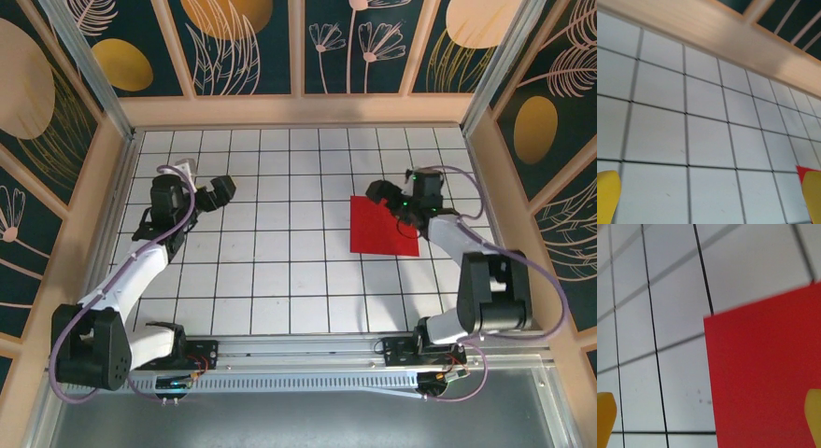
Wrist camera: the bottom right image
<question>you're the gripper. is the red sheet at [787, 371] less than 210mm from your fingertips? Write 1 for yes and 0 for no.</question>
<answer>1</answer>
